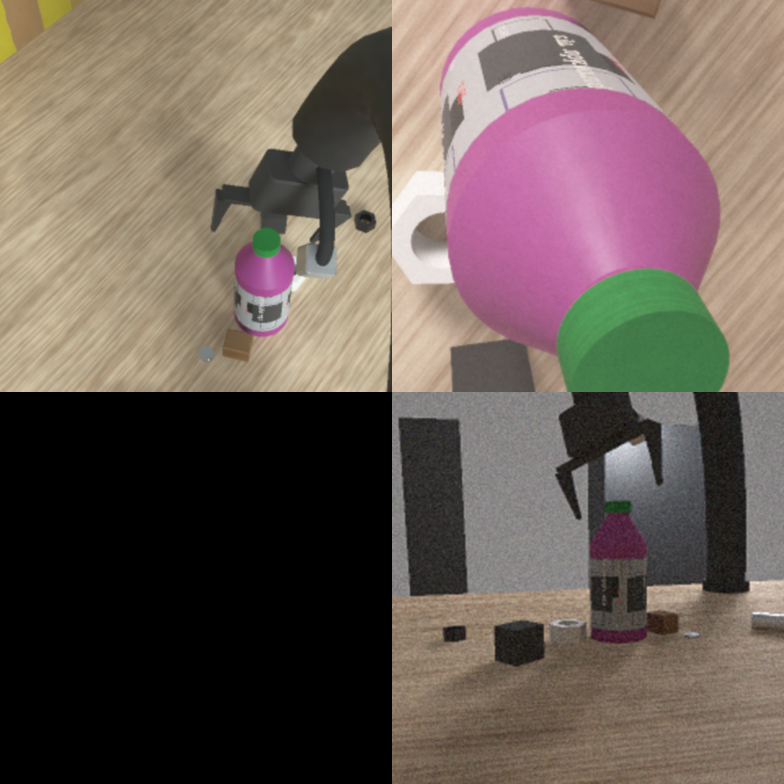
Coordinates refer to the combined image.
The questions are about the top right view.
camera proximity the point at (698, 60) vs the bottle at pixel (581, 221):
bottle at pixel (581, 221)
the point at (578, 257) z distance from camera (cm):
12.7
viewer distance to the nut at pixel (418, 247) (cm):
26.1
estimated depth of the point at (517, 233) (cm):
13.5
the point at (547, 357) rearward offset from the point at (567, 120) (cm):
17.6
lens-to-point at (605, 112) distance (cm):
14.3
